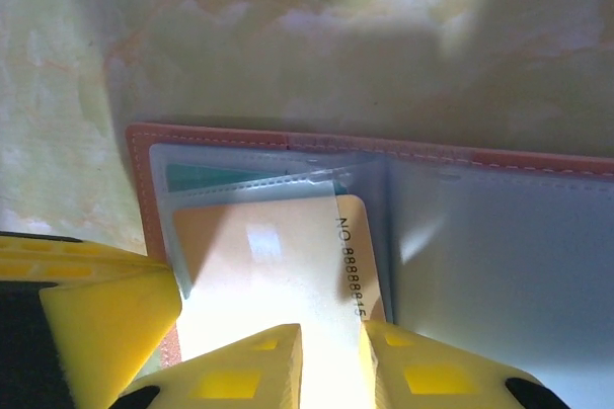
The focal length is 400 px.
1. For a straight-on approach to the teal card at (206, 178), what lateral and vertical repositioning does the gripper need first? Reply in plain English.
Jog 0.036 meters to the left and 0.027 meters up.
2. How far should I advance the hand so its fingertips are level with the teal card at (206, 178)? Reply in plain English.
Still 0.034 meters.
3. For a straight-on approach to the yellow card at (272, 267), what lateral and vertical repositioning does the gripper need first? Reply in plain English.
About 0.016 meters to the left and 0.006 meters up.
